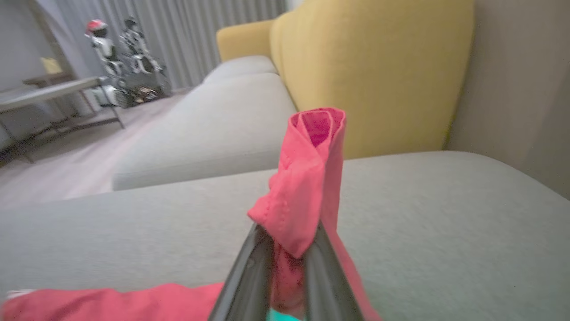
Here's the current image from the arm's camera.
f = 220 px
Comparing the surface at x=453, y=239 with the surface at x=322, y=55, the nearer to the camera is the surface at x=453, y=239.
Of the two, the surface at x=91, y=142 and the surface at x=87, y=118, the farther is the surface at x=87, y=118.
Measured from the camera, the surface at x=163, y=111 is 2.4 meters away.
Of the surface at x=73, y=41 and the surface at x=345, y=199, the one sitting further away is the surface at x=73, y=41.
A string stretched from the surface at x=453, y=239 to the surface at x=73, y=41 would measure 4.4 meters.
